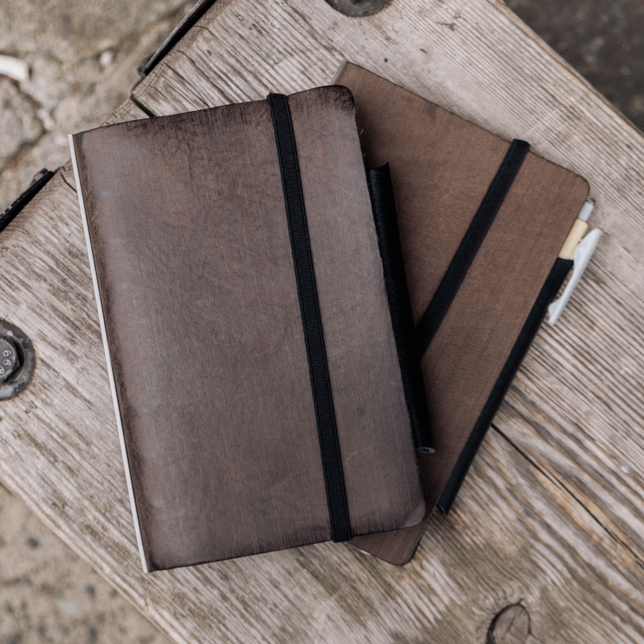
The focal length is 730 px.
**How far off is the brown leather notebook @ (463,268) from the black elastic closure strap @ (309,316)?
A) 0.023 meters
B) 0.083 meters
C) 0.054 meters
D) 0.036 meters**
B) 0.083 meters

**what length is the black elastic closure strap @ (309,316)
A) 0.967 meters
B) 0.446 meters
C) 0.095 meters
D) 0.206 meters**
D) 0.206 meters

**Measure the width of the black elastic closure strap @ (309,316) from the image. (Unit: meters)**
0.008 meters

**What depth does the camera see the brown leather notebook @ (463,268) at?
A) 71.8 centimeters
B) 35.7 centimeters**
B) 35.7 centimeters

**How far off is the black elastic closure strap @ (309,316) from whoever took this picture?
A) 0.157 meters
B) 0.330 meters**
B) 0.330 meters

